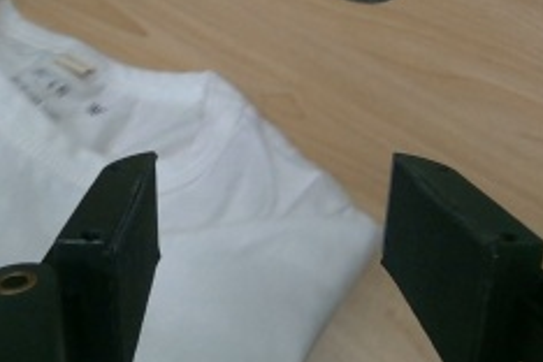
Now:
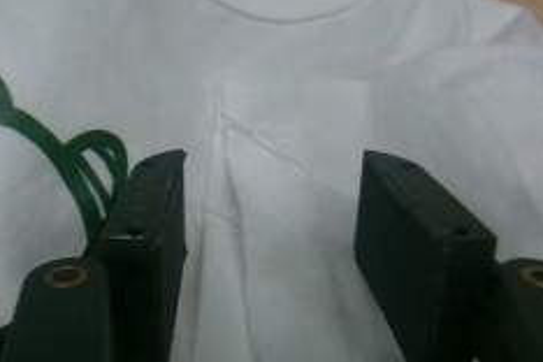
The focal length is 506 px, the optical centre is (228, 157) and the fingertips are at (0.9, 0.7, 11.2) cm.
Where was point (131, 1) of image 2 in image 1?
[10, 207]
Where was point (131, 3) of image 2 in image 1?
[10, 208]
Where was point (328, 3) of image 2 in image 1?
[177, 180]
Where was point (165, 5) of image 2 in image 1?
[42, 204]
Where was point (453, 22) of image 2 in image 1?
[263, 190]
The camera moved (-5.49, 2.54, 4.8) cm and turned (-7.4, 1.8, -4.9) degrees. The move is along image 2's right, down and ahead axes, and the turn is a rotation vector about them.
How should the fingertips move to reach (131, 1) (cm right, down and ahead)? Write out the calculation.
Match in image 1: (10, 207)
Lens distortion: small
With the camera's turn undone = (10, 207) rotated by (7.4, -1.8, 4.9) degrees = (-9, 122)
Shift in x = -9 - 131 = -140 px
Pixels from centre = -9 - 228 = -237 px
Depth = (focal length * move right - pixels from centre * move ahead) / shift = (506 * (-5.49) - (-237) * 4.8) / (-140) = (-2777.94 - (-1137.6)) / (-140) = -1640.34 / (-140) = 11.7 cm
Right of the camera = (x - centre x) * depth / focal length = (131 - 228) * 11.7 / 506 = -2.2 cm
Down from the camera = (y - centre y) * depth / focal length = (1 - 157) * 11.7 / 506 = -3.6 cm
From the fingertips = (right, down, depth) - fingertips = (-2.2, -3.6, 11.7) - (0.9, 0.7, 11.2) = (-3.1, -4.3, 0.5) cm
Between the fingers? no
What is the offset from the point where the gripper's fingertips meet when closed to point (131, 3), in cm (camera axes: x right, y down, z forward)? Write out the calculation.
Match in image 1: (10, 208)
Lens distortion: small
With the camera's turn undone = (10, 208) rotated by (7.4, -1.8, 4.9) degrees = (-9, 123)
Shift in x = -9 - 131 = -140 px
Pixels from centre = -9 - 228 = -237 px
Depth = (focal length * move right - pixels from centre * move ahead) / shift = (506 * (-5.49) - (-237) * 4.8) / (-140) = (-2777.94 - (-1137.6)) / (-140) = -1640.34 / (-140) = 11.7 cm
Right of the camera = (x - centre x) * depth / focal length = (131 - 228) * 11.7 / 506 = -2.2 cm
Down from the camera = (y - centre y) * depth / focal length = (3 - 157) * 11.7 / 506 = -3.6 cm
From the fingertips = (right, down, depth) - fingertips = (-2.2, -3.6, 11.7) - (0.9, 0.7, 11.2) = (-3.1, -4.3, 0.5) cm
Between the fingers? no
